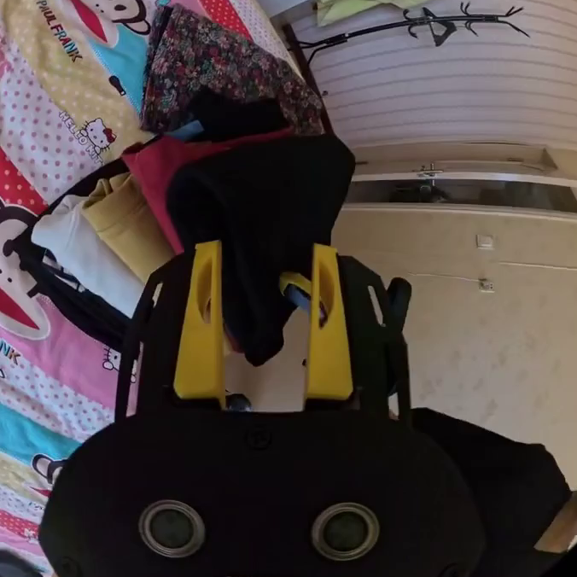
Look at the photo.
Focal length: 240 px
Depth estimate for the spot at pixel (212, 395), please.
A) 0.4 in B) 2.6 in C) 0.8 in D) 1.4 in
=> B) 2.6 in
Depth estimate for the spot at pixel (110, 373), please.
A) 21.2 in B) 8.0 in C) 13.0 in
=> C) 13.0 in
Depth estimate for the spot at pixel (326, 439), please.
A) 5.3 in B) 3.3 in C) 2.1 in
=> C) 2.1 in
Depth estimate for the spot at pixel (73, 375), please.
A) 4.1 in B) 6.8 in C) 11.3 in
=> C) 11.3 in
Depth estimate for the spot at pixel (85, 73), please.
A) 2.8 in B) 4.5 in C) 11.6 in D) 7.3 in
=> D) 7.3 in
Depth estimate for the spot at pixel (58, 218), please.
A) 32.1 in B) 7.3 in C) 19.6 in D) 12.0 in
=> B) 7.3 in
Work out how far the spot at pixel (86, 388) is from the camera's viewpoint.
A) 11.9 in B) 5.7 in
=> A) 11.9 in
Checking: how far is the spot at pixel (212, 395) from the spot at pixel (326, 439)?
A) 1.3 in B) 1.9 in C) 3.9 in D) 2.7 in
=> A) 1.3 in
